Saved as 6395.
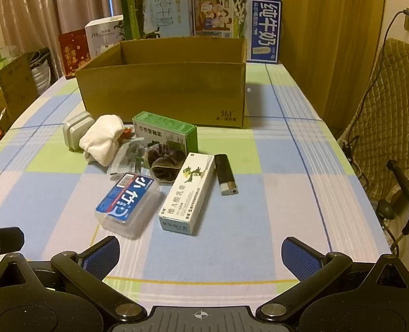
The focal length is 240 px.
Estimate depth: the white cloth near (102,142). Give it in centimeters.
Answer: 37.7
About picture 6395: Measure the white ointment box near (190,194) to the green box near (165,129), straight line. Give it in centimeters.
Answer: 12.4
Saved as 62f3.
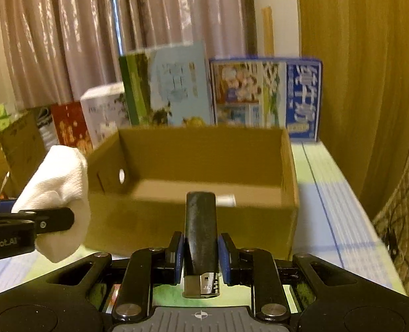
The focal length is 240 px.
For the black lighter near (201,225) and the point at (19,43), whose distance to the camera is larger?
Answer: point at (19,43)
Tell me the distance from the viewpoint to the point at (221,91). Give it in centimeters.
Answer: 60.4
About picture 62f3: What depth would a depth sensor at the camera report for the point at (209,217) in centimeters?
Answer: 13.8
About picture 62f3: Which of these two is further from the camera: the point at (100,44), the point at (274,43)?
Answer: point at (100,44)
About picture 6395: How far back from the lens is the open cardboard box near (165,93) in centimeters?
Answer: 44.0
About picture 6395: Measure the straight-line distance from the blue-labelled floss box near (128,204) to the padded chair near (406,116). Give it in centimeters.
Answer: 84.3
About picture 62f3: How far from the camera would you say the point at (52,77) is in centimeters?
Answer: 141.0
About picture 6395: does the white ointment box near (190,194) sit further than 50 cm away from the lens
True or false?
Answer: false
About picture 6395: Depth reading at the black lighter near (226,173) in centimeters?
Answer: 36.2
